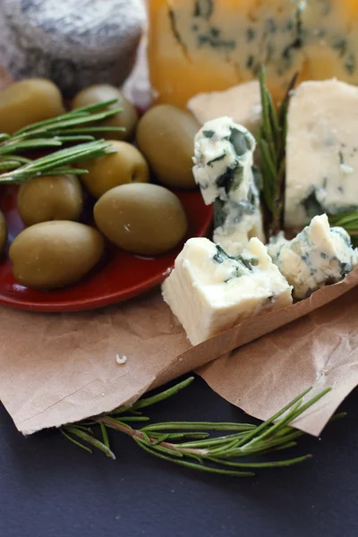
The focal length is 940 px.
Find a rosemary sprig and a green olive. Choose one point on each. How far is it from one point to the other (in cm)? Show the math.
Rosemary sprig: at (200, 436), depth ≈ 24.4 cm
Green olive: at (141, 218), depth ≈ 26.8 cm
Difference in the image plane ≈ 6.0 cm
Depth difference = 26.8 - 24.4 = 2.4 cm
Total distance = √(difference in the image plane² + depth difference²) = √(6.0² + 2.4²) = 6.5 cm
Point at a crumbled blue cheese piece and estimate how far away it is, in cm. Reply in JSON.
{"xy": [229, 183], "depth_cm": 27.1}
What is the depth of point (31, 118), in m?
0.296
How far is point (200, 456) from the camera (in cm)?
24.0
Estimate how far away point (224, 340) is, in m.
0.252
